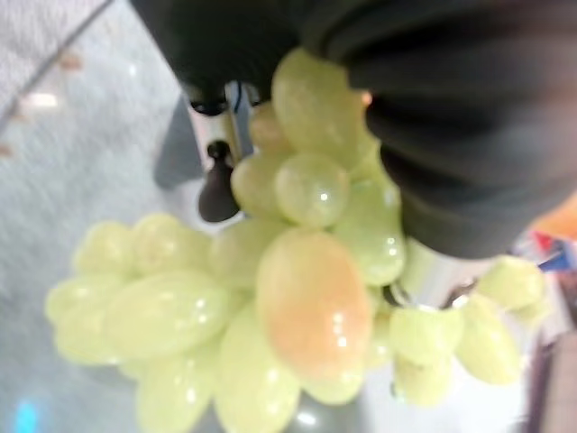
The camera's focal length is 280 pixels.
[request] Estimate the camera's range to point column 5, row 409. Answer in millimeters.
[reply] 364 millimeters
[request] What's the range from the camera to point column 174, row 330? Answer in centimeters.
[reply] 7.5 centimeters
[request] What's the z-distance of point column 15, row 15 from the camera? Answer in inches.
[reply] 18.6 inches
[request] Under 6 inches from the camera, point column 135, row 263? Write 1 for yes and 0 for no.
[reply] 1
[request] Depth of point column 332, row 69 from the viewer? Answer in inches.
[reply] 2.8 inches
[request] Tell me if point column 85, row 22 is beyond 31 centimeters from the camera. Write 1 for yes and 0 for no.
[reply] 1
